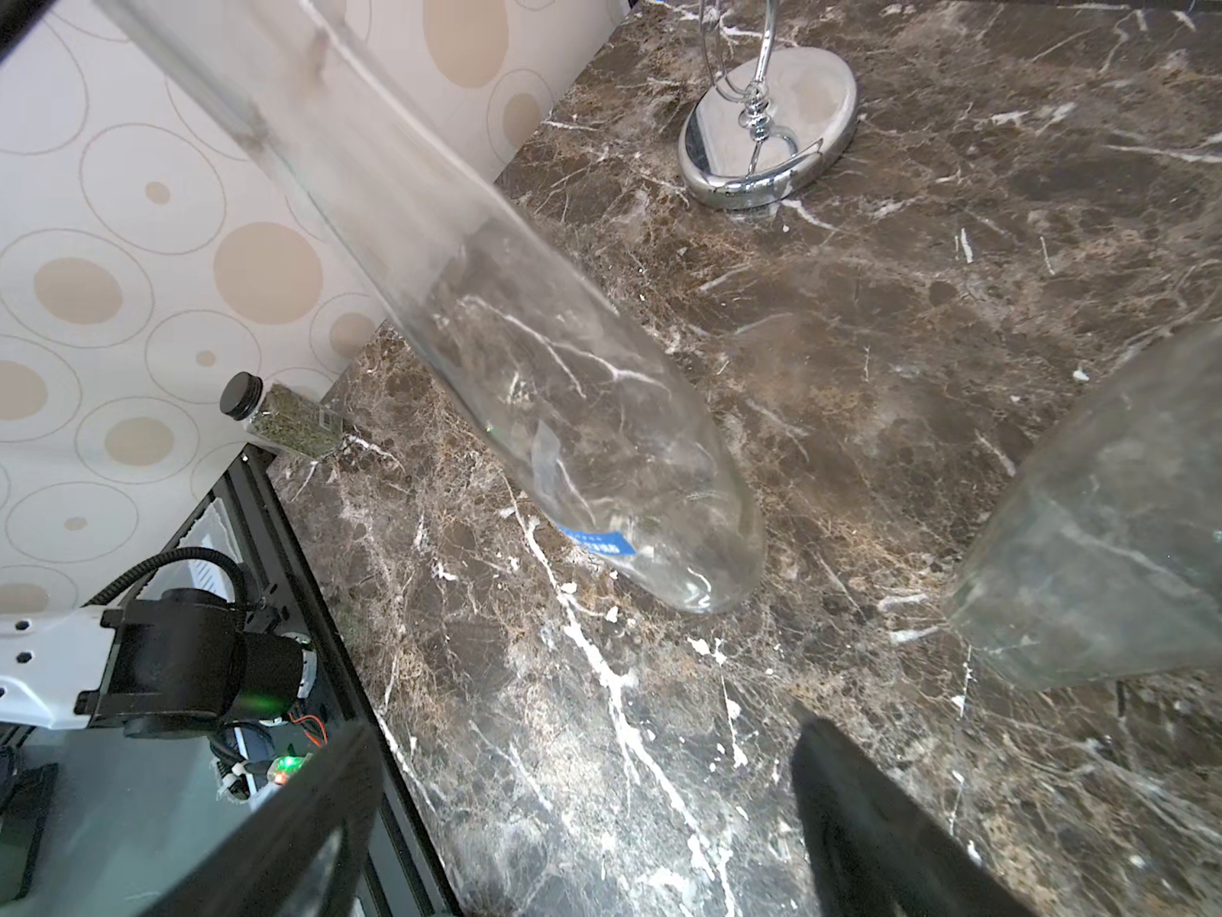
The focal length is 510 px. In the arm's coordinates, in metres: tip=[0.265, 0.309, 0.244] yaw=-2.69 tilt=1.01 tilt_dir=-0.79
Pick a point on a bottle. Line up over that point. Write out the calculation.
Bottle: at (1146, 555)
Spot straight below the gripper: (777, 741)
Error right in the picture ~ 0.106 m
Error up in the picture ~ 0.034 m
Picture right, in the arm's axes = (cos(yaw), sin(yaw)) = (cos(-2.69), sin(-2.69)) = (-0.900, -0.436)
Picture up, in the arm's axes = (-sin(yaw), cos(yaw)) = (0.436, -0.900)
Move = error right * picture right + error up * picture up = 0.106 * (-0.900, -0.436) + 0.034 * (0.436, -0.900) = (-0.081, -0.077) m
New position = tip + move = (0.265, 0.309) + (-0.081, -0.077) = (0.184, 0.232) m
Length of the move = sqrt((-0.081)**2 + (-0.077)**2) = 0.112 m
Lined up before the move (within 0.02 m)? 0.112 >= 0.02, so no
